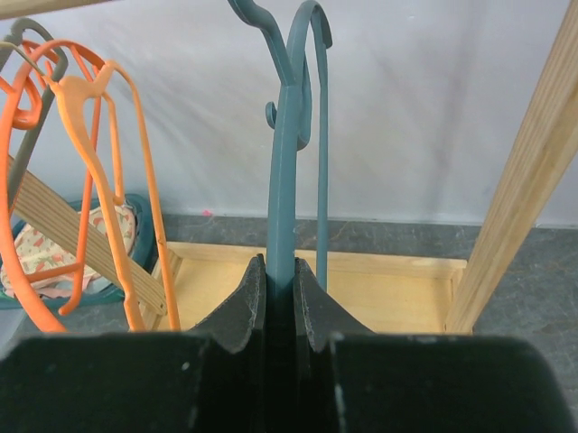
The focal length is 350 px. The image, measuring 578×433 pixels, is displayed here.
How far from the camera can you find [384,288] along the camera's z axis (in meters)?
0.622

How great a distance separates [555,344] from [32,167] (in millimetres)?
1072

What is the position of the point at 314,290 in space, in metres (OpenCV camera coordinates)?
(0.008, 0.022, 0.106)

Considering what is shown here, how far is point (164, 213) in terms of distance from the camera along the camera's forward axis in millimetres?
851

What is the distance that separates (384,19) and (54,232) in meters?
0.482

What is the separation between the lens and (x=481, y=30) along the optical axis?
15.12 inches

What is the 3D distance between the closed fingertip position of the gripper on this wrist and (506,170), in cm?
21.4

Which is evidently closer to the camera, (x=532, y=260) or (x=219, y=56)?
(x=219, y=56)

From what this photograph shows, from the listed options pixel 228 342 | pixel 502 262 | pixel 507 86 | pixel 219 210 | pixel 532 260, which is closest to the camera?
pixel 228 342

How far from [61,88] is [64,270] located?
0.139 metres

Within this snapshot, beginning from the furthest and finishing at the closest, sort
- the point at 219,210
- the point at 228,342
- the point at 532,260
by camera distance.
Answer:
1. the point at 219,210
2. the point at 532,260
3. the point at 228,342

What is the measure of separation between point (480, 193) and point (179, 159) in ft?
1.817

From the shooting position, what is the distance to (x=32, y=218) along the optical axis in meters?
0.427

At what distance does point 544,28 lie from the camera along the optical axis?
0.370m

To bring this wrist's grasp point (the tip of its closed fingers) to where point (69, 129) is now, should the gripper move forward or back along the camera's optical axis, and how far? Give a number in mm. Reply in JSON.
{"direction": "forward", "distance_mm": 108}

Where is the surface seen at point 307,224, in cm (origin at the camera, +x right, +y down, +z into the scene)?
(4.2, 1.4, 74.1)

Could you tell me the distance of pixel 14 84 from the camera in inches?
11.30

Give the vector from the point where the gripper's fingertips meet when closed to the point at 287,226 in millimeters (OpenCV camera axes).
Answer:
(2, -17, -23)

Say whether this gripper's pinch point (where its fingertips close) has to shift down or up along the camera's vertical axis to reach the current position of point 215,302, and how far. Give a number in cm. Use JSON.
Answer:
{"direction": "down", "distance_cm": 14.4}

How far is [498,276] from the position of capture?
32.5cm

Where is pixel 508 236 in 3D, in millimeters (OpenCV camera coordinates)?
(173, 15, 273)

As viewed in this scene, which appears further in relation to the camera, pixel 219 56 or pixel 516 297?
pixel 516 297

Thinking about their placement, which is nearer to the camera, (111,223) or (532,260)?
(111,223)

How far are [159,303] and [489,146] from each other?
62.5 cm

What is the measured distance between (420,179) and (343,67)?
25.2 cm

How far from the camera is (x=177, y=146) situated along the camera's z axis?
2.148 ft

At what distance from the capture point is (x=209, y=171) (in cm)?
70.1
